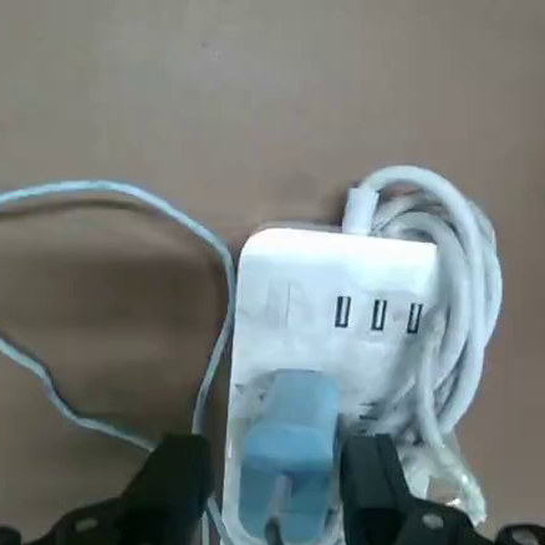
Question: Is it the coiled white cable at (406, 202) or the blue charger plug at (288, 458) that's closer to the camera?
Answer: the blue charger plug

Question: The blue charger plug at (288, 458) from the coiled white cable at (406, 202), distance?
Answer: approx. 4.3 inches

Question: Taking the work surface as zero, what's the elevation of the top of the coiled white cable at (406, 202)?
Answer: approx. 2.6 inches

